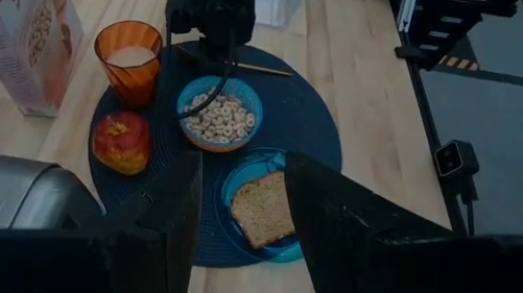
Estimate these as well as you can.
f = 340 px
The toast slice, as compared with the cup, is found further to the right in the image.
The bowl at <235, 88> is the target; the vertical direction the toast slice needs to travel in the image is up.
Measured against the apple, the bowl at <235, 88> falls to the right in the image.
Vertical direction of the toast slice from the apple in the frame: down
